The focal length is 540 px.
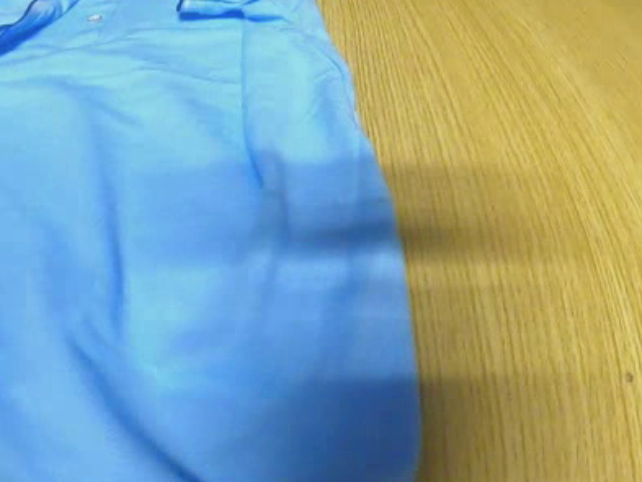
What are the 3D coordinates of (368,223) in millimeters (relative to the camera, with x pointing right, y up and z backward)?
(17, 8, -188)

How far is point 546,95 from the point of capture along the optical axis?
249 mm

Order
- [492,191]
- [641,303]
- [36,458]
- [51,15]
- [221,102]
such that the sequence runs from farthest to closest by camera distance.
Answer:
[51,15] → [221,102] → [492,191] → [641,303] → [36,458]

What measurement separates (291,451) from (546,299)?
0.105 meters

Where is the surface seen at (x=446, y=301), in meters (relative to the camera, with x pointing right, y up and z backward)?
(0.042, -0.022, -0.171)

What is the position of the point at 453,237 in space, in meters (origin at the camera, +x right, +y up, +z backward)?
(0.048, 0.003, -0.188)

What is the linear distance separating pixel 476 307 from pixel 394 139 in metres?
0.094

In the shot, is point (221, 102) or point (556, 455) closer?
point (556, 455)

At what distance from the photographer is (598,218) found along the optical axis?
19.6 centimetres

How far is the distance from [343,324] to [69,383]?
9.2 centimetres

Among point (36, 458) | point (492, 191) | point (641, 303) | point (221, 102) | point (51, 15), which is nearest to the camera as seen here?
point (36, 458)

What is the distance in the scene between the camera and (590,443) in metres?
0.138

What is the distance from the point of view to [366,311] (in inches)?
6.51

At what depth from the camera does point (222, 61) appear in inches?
10.41

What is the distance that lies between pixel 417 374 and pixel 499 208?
8.6 centimetres

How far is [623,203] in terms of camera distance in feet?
0.661

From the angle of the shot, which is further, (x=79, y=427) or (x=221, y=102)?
(x=221, y=102)

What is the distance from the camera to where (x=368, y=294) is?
169 millimetres

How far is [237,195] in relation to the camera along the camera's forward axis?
0.654 ft

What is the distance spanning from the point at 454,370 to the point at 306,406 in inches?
1.91

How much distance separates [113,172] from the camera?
0.687 ft

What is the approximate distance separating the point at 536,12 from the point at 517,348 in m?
0.297

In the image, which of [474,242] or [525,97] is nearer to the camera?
[474,242]
